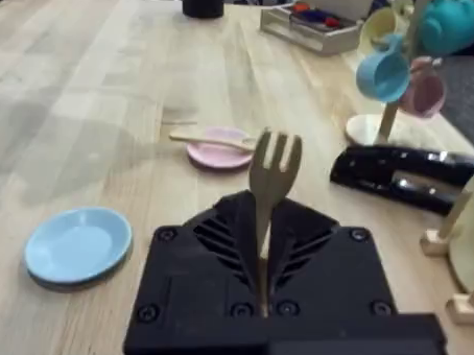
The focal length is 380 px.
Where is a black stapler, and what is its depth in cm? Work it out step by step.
Position in the image: (419, 176)
Endpoints: (401, 201), (410, 148)
Apparent size = √((410 - 401)² + (201 - 148)²) = 54 px
True size ≈ 5.5 cm
Depth = focal length · true size / apparent size = 380 · 5.5 / 54 = 38.7 cm
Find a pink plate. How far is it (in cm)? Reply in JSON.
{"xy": [217, 156], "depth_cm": 42.5}
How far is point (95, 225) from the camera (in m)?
0.330
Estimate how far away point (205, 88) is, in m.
0.568
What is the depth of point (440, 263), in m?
0.336
